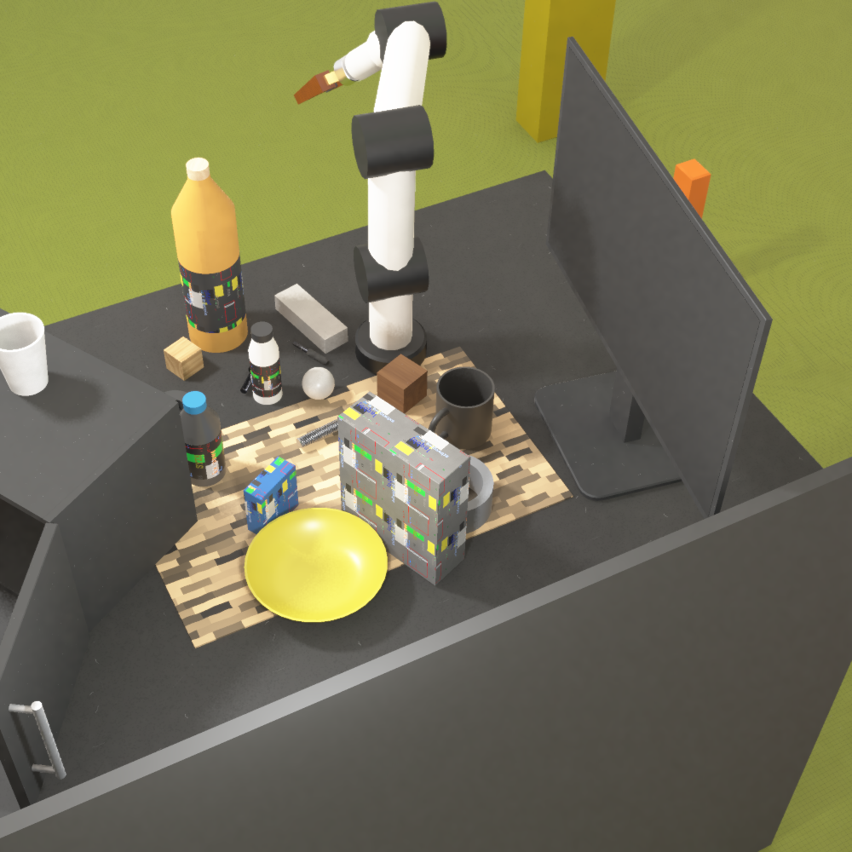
How far off is the box seen at (x=405, y=486) from whoever took this picture? I need it in centimetres. Return JSON.
=> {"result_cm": 169}
What's the as-the-crow-flies distance from the bottle seen at (x=209, y=261) to point (x=706, y=415)? I need it in centimetres. Return JSON.
=> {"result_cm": 74}
i need the depth for the bottle seen at (x=209, y=261)
I need it in centimetres. Return JSON.
=> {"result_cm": 194}
What's the distance to point (x=397, y=558) from the camera position? I need it in centimetres. Return JSON.
=> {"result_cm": 181}
Please tell me the depth of point (x=700, y=265) as seen from the camera. I need it in centimetres. Return JSON.
=> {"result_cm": 156}
